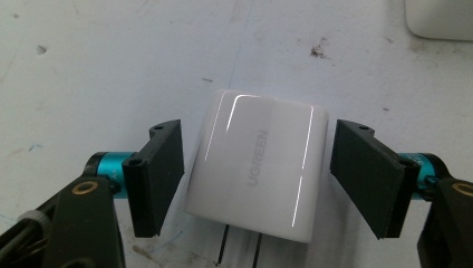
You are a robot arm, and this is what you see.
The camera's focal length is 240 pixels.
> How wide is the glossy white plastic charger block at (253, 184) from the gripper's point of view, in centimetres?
~4.4 centimetres
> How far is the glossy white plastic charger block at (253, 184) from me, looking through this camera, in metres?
~0.084 metres
